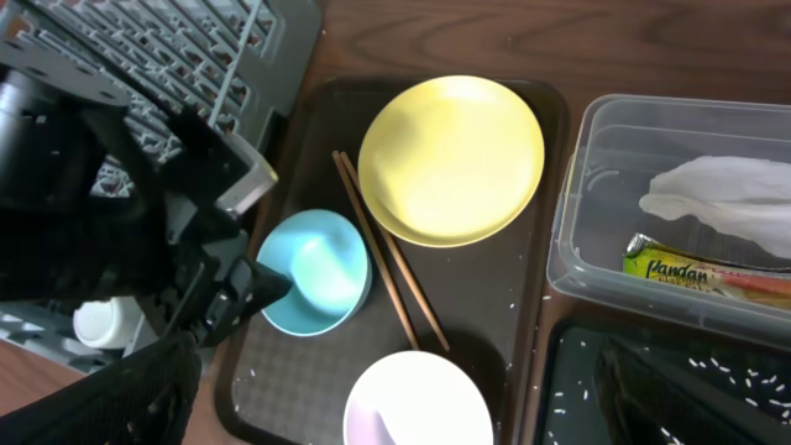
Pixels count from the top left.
Measured across, the yellow plate comes to 7.3 in.
Of the two, the white bowl at <415, 406> and the yellow plate, the farther is the yellow plate.
Taking depth into account, the yellow plate at <451, 153> and the white bowl at <415, 406> are 9.6 in apart.
